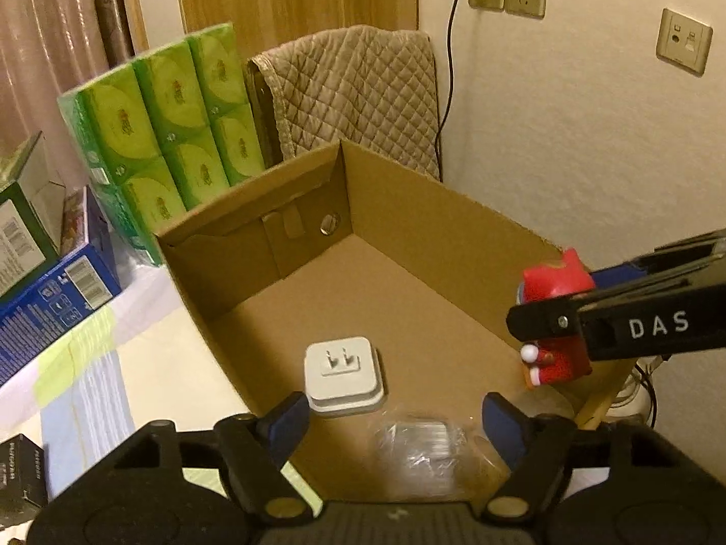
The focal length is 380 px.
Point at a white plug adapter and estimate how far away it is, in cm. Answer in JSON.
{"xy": [344, 375], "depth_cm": 30.1}
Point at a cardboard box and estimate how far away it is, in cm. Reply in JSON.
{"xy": [338, 242], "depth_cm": 44.7}
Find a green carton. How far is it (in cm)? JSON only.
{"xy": [233, 129], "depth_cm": 47.3}
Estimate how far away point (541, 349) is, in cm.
18.7
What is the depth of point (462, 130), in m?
0.80
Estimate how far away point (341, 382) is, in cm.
29.8
